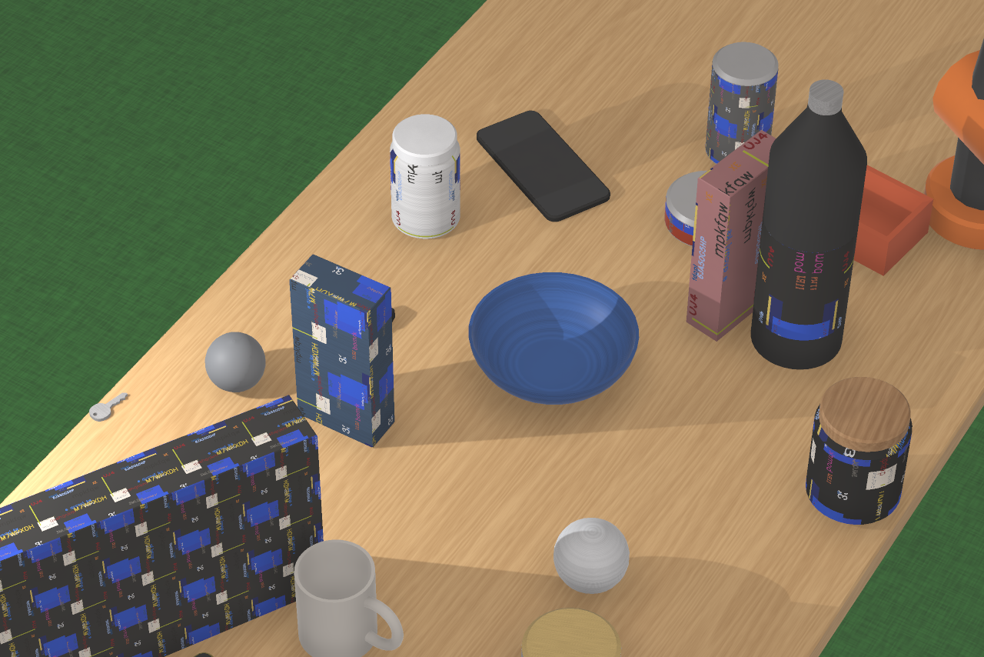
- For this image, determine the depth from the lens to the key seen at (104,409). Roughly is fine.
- 2.6 meters
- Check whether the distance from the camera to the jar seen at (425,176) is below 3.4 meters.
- yes
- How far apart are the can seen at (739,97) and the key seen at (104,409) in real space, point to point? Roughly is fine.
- 0.7 meters
